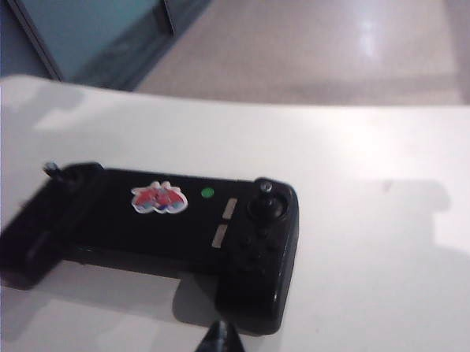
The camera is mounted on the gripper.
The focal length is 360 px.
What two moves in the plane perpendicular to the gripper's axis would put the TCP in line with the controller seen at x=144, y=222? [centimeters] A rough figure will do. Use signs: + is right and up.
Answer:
(-8, -8)
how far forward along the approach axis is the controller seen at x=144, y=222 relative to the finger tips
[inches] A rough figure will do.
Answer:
6
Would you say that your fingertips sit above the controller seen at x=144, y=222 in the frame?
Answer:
no
